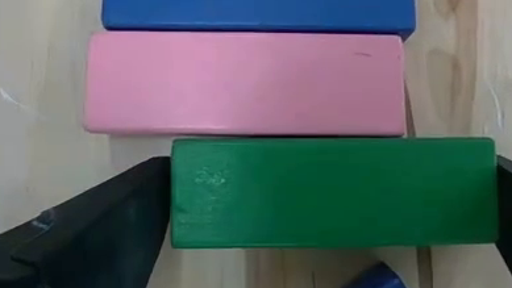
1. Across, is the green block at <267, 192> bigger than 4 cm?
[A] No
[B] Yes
A
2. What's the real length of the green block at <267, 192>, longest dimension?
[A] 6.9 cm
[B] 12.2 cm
A
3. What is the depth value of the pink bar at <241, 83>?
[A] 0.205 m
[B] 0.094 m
B
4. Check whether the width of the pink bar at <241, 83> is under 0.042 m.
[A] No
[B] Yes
B
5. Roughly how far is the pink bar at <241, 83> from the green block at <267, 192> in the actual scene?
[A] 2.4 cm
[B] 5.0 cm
A
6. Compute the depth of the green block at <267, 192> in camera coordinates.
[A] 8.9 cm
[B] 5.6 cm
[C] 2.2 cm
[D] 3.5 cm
A
